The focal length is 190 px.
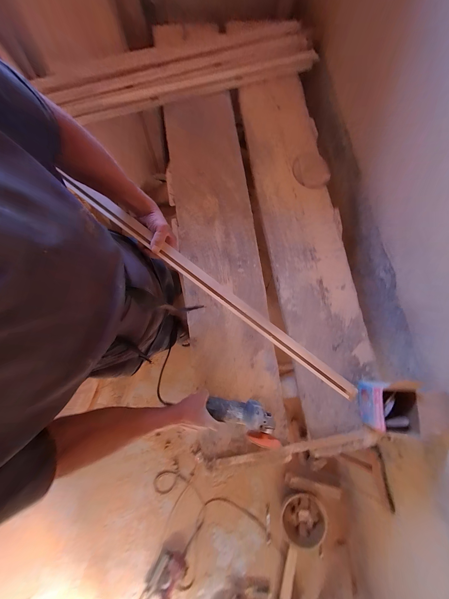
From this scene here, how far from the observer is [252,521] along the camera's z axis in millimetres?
1187

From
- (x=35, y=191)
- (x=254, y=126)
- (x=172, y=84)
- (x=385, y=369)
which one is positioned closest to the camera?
(x=35, y=191)

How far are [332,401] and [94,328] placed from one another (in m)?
0.768

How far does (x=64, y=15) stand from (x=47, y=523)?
2.883 m

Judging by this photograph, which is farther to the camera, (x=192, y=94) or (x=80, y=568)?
(x=80, y=568)

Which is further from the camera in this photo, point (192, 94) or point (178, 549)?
point (178, 549)

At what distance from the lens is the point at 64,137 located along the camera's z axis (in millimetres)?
322

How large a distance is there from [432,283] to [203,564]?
1909 millimetres

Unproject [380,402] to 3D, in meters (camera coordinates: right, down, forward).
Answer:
(0.488, 0.322, 0.593)

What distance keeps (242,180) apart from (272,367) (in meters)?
0.797

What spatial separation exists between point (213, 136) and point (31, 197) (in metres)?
0.967

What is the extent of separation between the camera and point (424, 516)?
2.490 ft

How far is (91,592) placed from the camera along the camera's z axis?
41.06 inches

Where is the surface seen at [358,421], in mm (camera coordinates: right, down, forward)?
(460, 420, 649)

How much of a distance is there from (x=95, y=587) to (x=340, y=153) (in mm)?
2663

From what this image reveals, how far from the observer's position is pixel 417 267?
66.7 centimetres

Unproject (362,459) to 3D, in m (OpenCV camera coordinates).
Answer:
(0.711, 0.820, 0.972)

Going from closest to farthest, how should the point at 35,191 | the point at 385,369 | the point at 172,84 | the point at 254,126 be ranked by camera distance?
the point at 35,191 → the point at 385,369 → the point at 172,84 → the point at 254,126

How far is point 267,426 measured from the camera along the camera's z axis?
54.3cm

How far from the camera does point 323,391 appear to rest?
666mm

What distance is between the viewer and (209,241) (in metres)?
0.758

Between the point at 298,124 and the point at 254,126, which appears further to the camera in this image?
the point at 254,126

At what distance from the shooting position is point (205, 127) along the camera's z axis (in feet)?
2.933
